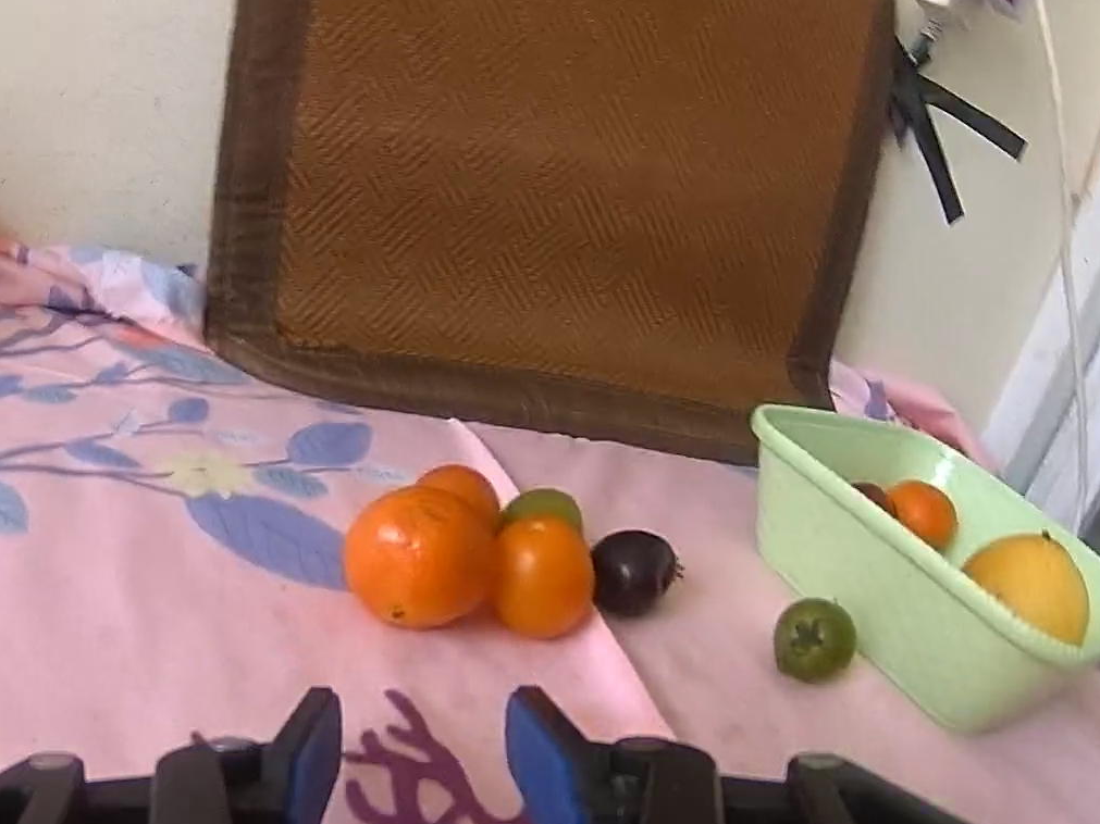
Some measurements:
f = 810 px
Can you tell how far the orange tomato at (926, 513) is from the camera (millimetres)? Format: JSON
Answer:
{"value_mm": 347}
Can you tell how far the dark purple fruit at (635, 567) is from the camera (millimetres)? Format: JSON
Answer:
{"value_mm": 248}
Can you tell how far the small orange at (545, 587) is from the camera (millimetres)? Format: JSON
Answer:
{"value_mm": 220}
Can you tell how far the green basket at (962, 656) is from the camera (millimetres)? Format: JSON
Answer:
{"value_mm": 227}
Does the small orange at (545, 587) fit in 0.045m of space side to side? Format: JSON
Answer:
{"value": true}
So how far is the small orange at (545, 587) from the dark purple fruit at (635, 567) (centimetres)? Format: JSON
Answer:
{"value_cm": 4.2}
